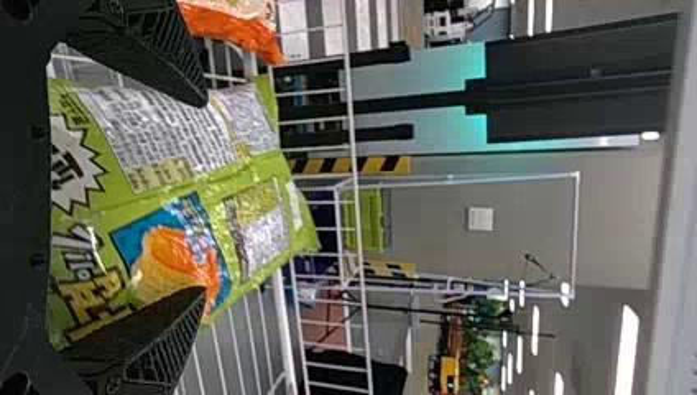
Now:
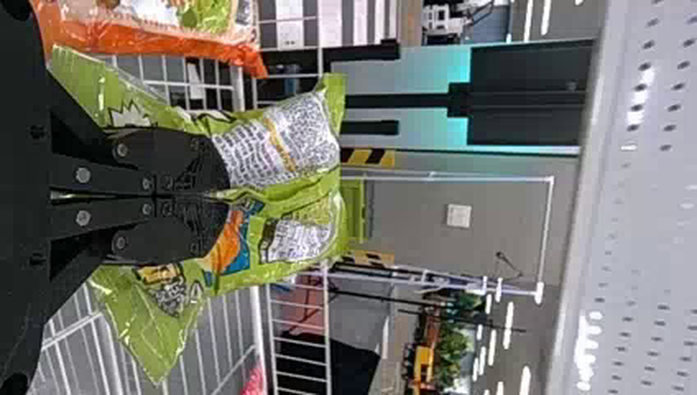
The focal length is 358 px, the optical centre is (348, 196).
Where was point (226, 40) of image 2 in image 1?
[238, 13]
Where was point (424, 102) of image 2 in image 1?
[440, 102]
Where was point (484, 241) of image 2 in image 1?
[508, 243]
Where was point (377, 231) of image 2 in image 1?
[395, 239]
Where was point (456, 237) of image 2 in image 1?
[479, 241]
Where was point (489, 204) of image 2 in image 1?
[512, 206]
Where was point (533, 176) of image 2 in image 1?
[556, 173]
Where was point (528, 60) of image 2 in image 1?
[547, 49]
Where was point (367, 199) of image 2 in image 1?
[384, 208]
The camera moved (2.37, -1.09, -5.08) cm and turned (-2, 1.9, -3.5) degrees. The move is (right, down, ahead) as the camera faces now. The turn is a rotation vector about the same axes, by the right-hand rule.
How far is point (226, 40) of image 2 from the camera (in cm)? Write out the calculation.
Match in image 1: (238, 13)
Lens distortion: small
With the camera's turn undone = (238, 13) rotated by (2, -1.9, 3.5) degrees = (235, -12)
Shift in y = -12 - 40 = -52 px
Pixels from centre = -12 - 196 = -208 px
Depth = (focal length · move down - pixels from centre · move ahead) / shift = (358 · (-1.09) - (-208) · (-5.08)) / (-52) = (-390.22 - 1056.64) / (-52) = -1446.86 / (-52) = 27.8 cm
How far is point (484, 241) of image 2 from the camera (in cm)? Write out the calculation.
Match in image 1: (508, 243)
Lens distortion: small
With the camera's turn undone = (508, 243) rotated by (2, -1.9, 3.5) degrees = (491, 239)
Shift in x = 491 - 484 = 7 px, too small to triangulate
Depth ≈ 201.2 cm
